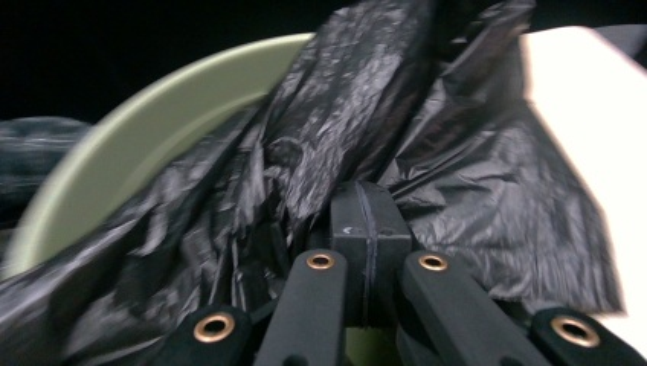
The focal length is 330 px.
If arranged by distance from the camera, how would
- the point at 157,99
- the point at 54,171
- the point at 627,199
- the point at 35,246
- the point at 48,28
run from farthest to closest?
1. the point at 48,28
2. the point at 54,171
3. the point at 627,199
4. the point at 157,99
5. the point at 35,246

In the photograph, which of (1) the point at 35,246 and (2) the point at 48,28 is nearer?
(1) the point at 35,246

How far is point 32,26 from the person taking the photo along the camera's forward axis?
94.3 cm

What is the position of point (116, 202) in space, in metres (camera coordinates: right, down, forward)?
(-0.108, 0.010, 0.173)

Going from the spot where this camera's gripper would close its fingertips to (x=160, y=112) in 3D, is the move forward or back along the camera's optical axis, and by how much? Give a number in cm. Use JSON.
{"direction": "forward", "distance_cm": 7.5}

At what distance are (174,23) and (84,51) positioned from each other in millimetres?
327

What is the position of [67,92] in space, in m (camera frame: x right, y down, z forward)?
(-0.832, -0.295, 1.073)

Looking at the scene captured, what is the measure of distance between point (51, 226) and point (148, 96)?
81mm

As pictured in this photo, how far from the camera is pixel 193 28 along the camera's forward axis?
1023 mm

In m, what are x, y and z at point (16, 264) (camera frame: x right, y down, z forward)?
(-0.105, 0.028, 0.113)

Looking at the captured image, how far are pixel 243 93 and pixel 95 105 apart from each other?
1.218 m

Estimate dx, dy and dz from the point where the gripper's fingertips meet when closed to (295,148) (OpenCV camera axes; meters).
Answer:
(-0.020, -0.021, 0.026)

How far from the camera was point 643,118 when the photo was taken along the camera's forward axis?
359 millimetres

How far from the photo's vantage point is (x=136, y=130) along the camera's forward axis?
0.587 feet

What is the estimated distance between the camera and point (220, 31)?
1031 mm

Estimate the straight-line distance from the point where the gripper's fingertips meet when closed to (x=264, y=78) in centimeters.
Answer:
12.9

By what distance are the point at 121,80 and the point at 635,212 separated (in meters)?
1.353

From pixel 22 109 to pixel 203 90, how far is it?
3.863ft

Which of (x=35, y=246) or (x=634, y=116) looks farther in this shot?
(x=634, y=116)

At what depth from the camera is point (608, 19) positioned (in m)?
1.109

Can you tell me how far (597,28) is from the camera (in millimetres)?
1130

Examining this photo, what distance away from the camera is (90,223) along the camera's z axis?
0.159 meters

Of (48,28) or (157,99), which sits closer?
(157,99)

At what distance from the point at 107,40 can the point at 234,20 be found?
41.4cm

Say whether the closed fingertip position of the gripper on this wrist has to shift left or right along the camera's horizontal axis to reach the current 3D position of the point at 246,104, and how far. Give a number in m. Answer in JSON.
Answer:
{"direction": "left", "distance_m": 0.058}

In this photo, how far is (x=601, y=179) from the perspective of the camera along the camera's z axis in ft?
1.061

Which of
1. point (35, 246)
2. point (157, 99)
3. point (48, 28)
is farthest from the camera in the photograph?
point (48, 28)
